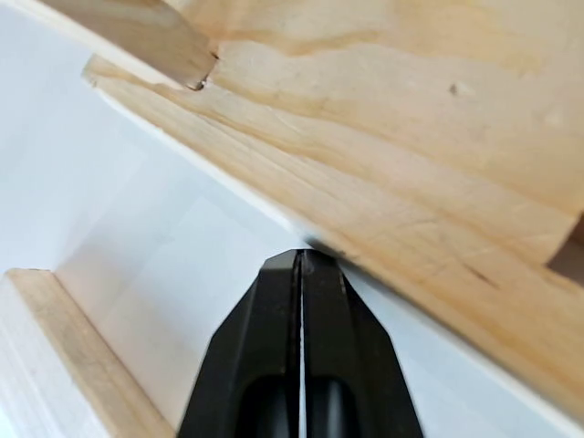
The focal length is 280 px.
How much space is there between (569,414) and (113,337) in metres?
0.17

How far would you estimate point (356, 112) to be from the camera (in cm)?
8.1

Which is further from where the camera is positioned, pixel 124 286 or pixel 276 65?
pixel 124 286

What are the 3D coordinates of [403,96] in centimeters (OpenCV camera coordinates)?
(2.9, -4.0, 7.7)

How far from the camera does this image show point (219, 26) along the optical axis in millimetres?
109

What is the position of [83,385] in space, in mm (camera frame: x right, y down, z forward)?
(-94, 64, 120)

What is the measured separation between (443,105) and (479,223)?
0.03m

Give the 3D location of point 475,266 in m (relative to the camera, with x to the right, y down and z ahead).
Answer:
(0.041, 0.006, 0.064)

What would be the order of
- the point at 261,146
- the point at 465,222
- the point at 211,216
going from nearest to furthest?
the point at 465,222 < the point at 261,146 < the point at 211,216

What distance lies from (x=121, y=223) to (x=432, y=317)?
15.8 cm

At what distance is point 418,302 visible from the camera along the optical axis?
68mm

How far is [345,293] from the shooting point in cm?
6.4

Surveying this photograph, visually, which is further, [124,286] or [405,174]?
[124,286]

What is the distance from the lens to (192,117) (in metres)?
0.10

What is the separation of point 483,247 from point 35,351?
7.61 inches

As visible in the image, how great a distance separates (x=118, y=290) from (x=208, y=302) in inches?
2.30

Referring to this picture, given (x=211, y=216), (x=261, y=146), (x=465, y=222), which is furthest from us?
(x=211, y=216)

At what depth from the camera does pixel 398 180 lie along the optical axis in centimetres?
7.3

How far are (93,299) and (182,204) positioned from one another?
0.07m

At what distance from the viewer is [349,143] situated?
0.08 meters

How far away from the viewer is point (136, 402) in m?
0.12

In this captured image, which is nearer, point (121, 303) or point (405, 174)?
point (405, 174)

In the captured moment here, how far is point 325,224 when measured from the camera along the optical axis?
7.8 centimetres
